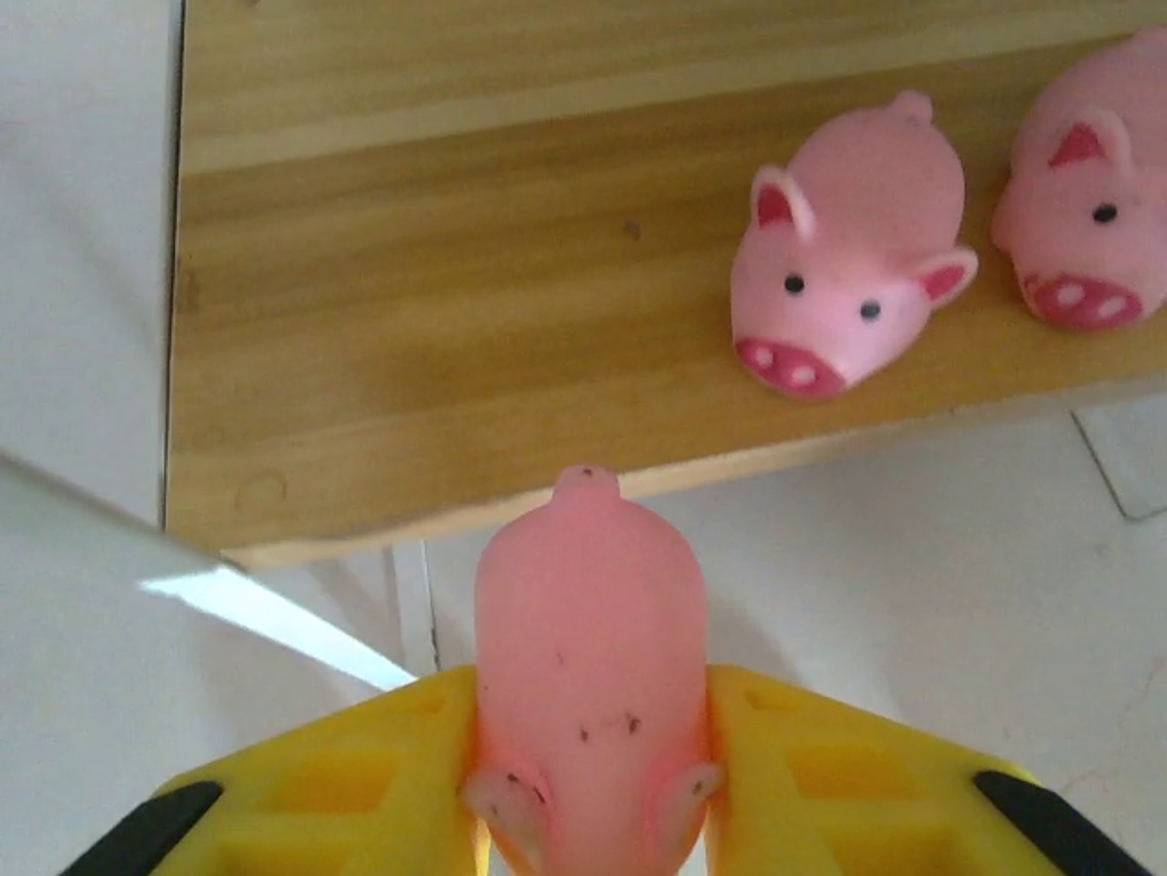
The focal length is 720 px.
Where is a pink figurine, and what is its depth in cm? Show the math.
Position in the image: (848, 260)
Opposite edges: (733, 326), (962, 173)
Span in the image = sqrt((962 - 733)^2 + (326 - 173)^2) = 275 px
Actual span ≈ 4.1 cm
Distance = focal length * actual span / span in the image = 720 * 4.1 / 275 = 10.7 cm
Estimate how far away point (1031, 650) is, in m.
0.258
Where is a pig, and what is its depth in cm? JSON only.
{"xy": [1080, 218], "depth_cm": 11.0}
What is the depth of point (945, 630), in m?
0.261
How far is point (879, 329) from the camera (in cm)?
10.4
